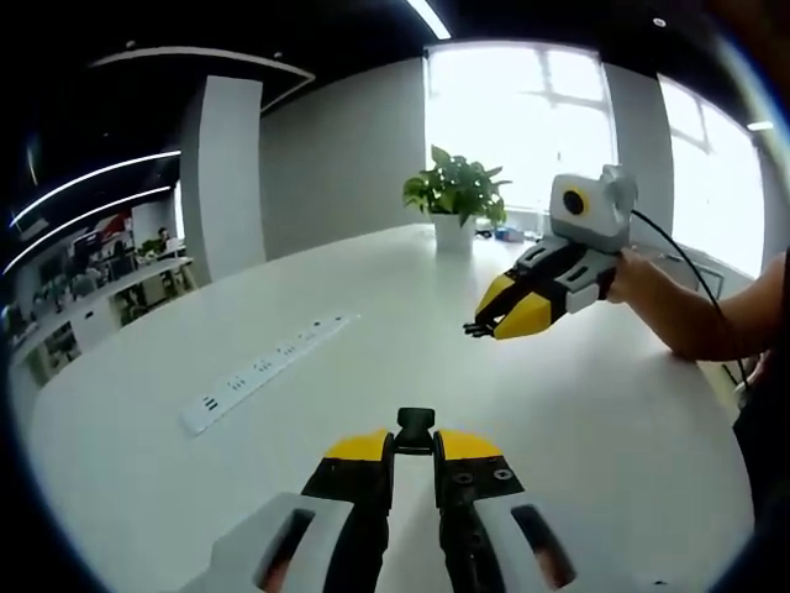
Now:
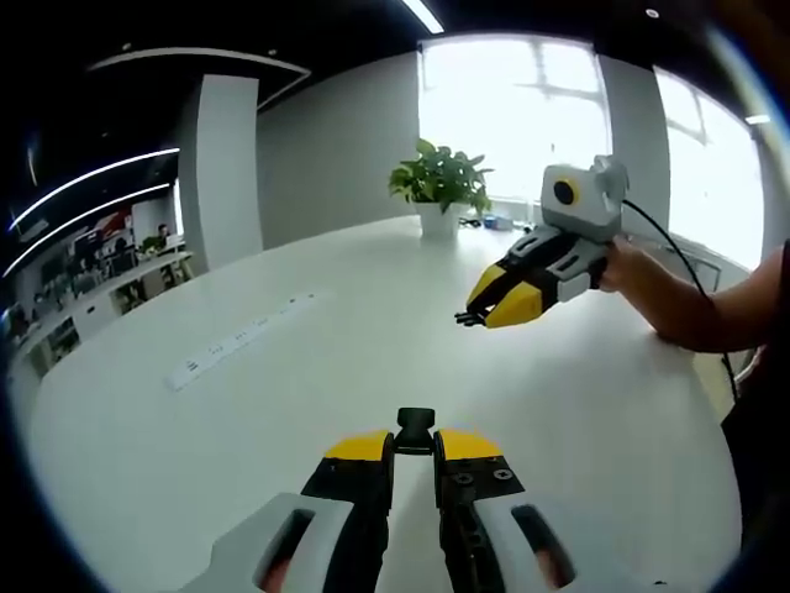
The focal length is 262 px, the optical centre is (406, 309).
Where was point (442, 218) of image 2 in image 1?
[460, 230]
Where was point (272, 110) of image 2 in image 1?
[275, 114]
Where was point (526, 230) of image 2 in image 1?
[536, 241]
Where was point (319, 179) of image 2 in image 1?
[323, 186]
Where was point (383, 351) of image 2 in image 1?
[432, 387]
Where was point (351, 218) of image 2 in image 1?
[355, 225]
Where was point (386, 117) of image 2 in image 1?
[392, 124]
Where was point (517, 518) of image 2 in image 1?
on the gripper
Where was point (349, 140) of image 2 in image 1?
[355, 146]
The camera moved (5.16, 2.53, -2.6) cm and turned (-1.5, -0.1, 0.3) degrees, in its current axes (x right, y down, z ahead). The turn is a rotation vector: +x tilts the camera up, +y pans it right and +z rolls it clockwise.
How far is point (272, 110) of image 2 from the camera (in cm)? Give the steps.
Match in image 1: (275, 114)
Lens distortion: too large to triangulate
Estimated depth: about 228.8 cm
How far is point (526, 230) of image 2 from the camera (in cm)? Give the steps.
Match in image 1: (536, 241)
Lens distortion: too large to triangulate
Estimated depth: about 108.8 cm
